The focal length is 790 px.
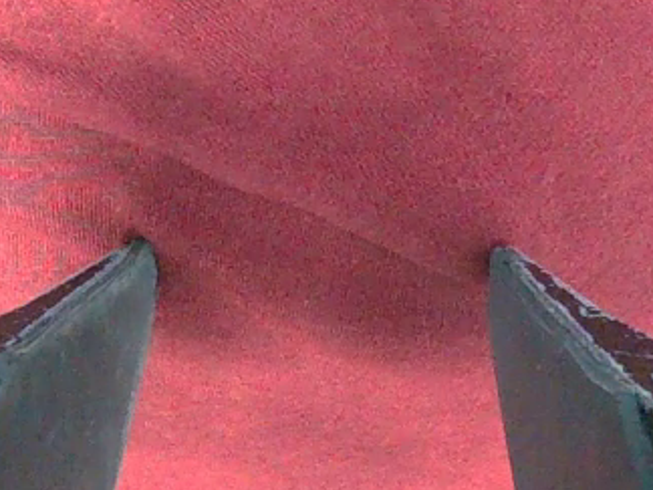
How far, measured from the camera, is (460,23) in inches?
4.88

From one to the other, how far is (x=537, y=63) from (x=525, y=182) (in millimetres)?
22

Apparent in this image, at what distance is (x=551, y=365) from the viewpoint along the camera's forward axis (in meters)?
0.10

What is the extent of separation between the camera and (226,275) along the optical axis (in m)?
0.15

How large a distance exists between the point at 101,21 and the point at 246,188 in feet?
0.12

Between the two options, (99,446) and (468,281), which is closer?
(99,446)

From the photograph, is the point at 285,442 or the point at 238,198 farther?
the point at 285,442

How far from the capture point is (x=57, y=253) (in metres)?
0.14

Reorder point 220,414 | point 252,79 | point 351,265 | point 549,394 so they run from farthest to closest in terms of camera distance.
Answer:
point 220,414, point 351,265, point 252,79, point 549,394

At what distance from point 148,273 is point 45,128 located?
32 millimetres

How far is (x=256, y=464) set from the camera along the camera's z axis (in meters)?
0.18

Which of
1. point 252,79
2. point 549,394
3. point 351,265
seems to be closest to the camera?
point 549,394

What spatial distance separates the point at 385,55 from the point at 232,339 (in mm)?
65

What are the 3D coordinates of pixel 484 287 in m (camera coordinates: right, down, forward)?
(0.030, 0.008, 0.152)

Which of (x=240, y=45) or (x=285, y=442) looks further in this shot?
(x=285, y=442)

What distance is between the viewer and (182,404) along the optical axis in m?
0.17

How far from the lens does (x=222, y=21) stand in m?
0.12

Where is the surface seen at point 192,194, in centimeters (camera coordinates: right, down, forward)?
(-2.4, -0.9, 14.2)

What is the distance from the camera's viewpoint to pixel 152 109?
13.0cm

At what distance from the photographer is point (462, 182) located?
139mm

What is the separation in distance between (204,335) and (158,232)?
2.4cm

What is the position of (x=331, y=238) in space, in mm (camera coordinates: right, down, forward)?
(1, -1, 146)

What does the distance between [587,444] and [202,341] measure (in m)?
0.09
